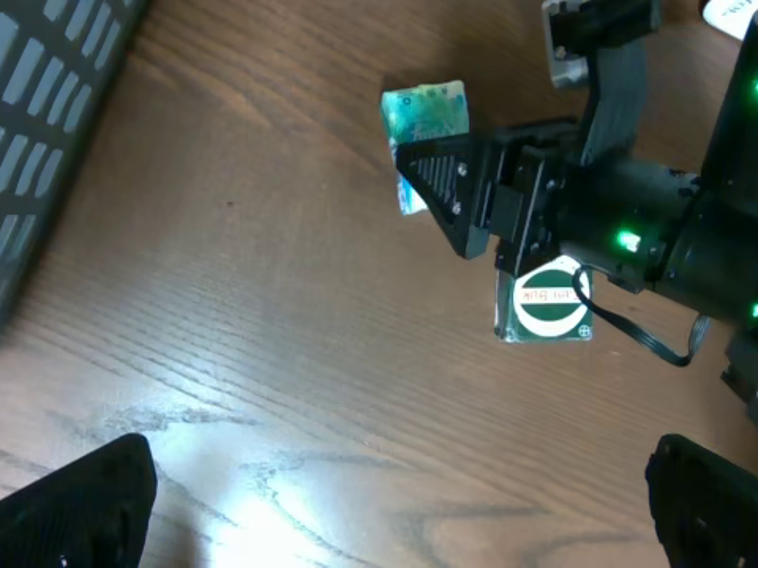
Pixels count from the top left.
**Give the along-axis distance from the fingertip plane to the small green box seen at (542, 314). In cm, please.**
~23.0 cm

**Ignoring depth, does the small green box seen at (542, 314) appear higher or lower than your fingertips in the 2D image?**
higher

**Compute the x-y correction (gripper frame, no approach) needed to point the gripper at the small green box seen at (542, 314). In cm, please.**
9.8 cm to the right; 9.7 cm down

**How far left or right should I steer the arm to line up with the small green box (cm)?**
9.8 cm to the right

